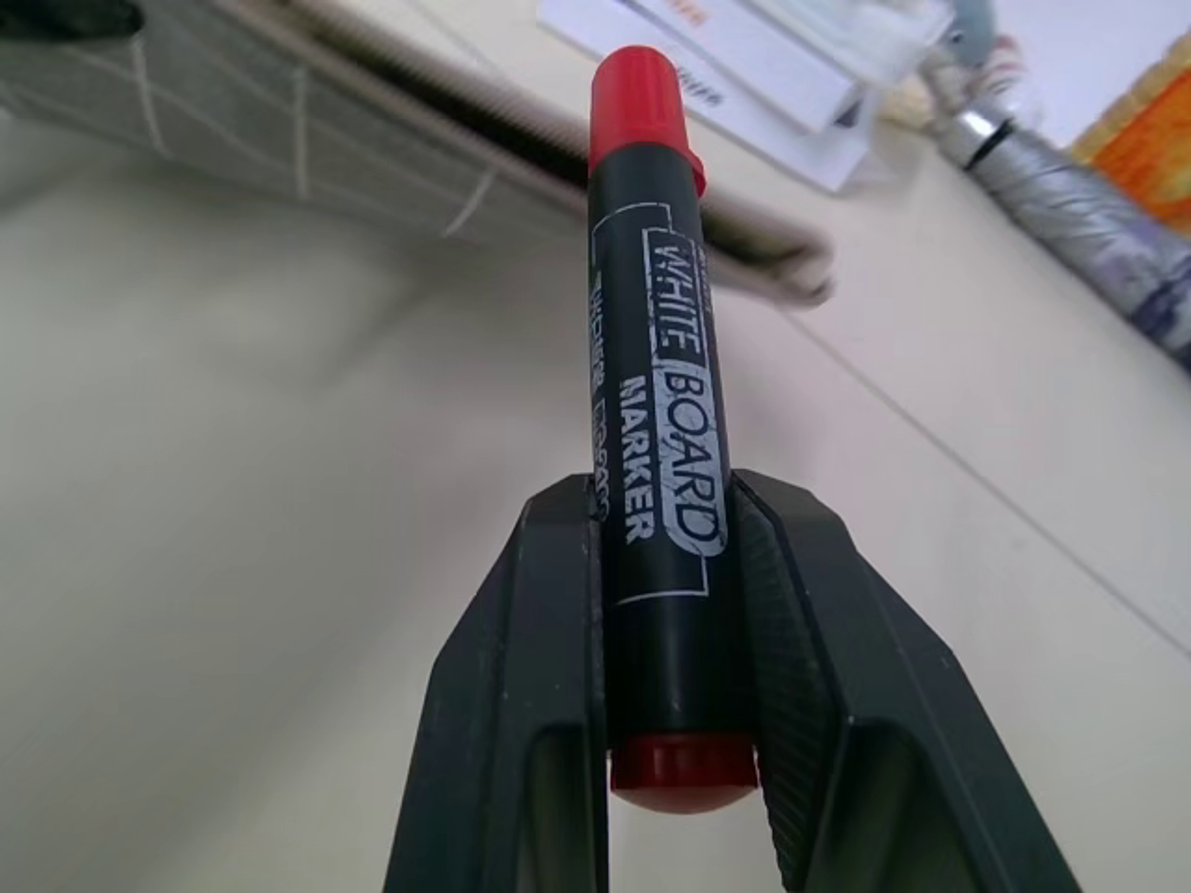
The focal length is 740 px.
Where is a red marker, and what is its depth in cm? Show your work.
Pixel: (652, 374)
Opposite edges: (593, 428), (723, 420)
Size in the image = sqrt((723 - 593)**2 + (428 - 420)**2) = 130 px
Physical size ~ 1.6 cm
Depth = focal length * physical size / size in the image = 740 * 1.6 / 130 = 9.1 cm
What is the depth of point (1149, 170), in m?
0.442
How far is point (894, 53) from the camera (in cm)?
32.4
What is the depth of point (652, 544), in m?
0.081
